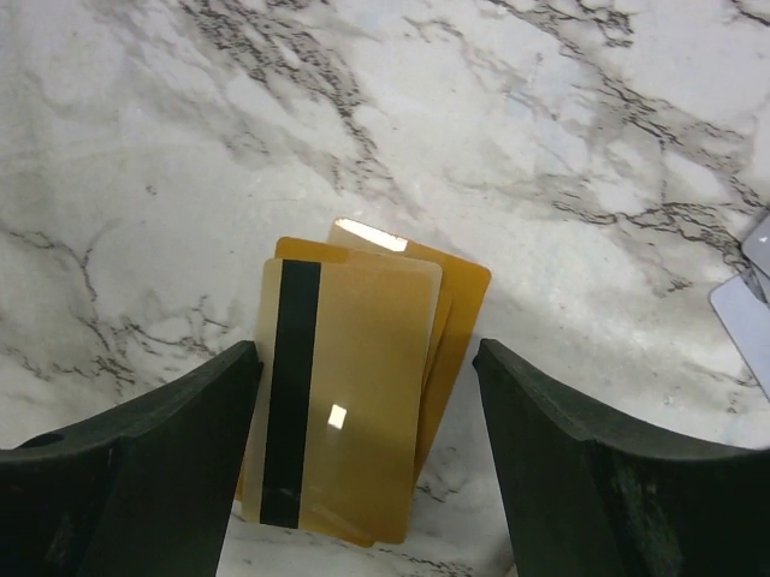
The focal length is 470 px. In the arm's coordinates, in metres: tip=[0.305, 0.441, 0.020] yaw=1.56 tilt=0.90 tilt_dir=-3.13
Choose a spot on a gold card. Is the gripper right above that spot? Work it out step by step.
Gold card: pixel (343, 329)
Spot straight below the gripper: (368, 353)
Gap right in the image ≈ -0.006 m
Gap up in the image ≈ 0.008 m
Image right, in the arm's axes = (cos(yaw), sin(yaw)) = (cos(1.56), sin(1.56)) = (0.011, 1.000)
Image up, in the arm's axes = (-sin(yaw), cos(yaw)) = (-1.000, 0.011)
Move = gap right × image right + gap up × image up = -0.006 × (0.011, 1.000) + 0.008 × (-1.000, 0.011) = (-0.008, -0.006) m
Target = tip + move = (0.305, 0.441) + (-0.008, -0.006) = (0.297, 0.435) m
Distance to move = √((-0.008)² + (-0.006)²) = 0.010 m
Lined up (within 0.02 m)? 0.010 < 0.02, so yes
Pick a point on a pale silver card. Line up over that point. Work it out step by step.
Pale silver card: pixel (744, 315)
Spot straight below the gripper: (368, 353)
Gap right in the image ≈ 0.122 m
Gap up in the image ≈ 0.011 m
Image right, in the arm's axes = (cos(yaw), sin(yaw)) = (cos(1.56), sin(1.56)) = (0.011, 1.000)
Image up, in the arm's axes = (-sin(yaw), cos(yaw)) = (-1.000, 0.011)
Move = gap right × image right + gap up × image up = 0.122 × (0.011, 1.000) + 0.011 × (-1.000, 0.011) = (-0.010, 0.122) m
Target = tip + move = (0.305, 0.441) + (-0.010, 0.122) = (0.295, 0.563) m
Distance to move = √((-0.010)² + 0.122²) = 0.122 m
Lined up before the move (within 0.02 m)? 0.122 ≥ 0.02, so no
